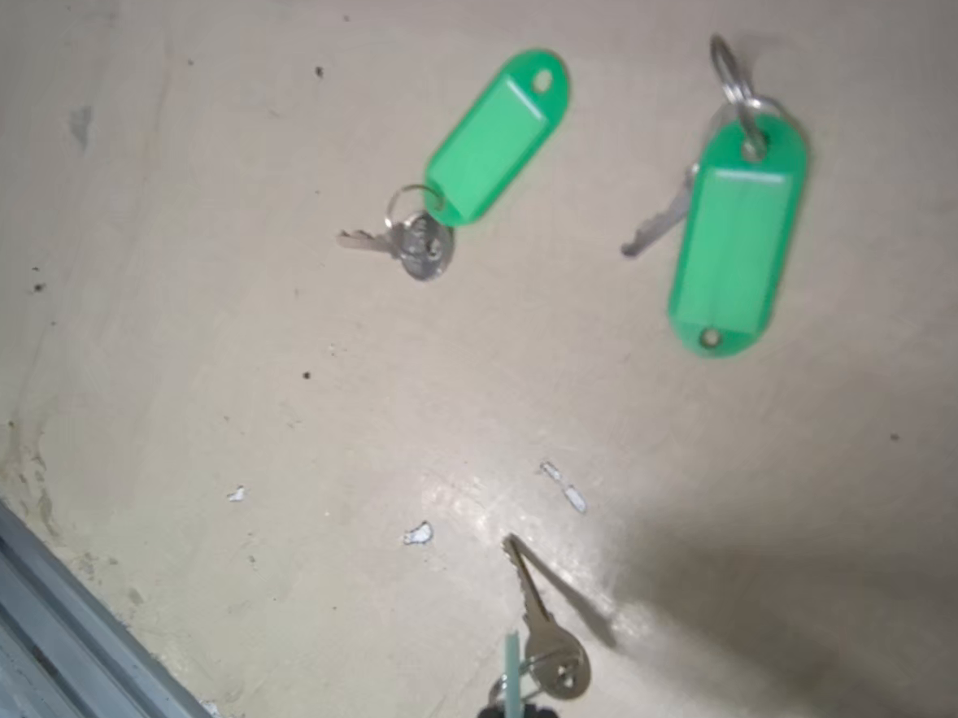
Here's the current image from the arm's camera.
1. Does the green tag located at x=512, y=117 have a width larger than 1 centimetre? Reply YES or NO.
YES.
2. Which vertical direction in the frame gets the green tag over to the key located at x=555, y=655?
down
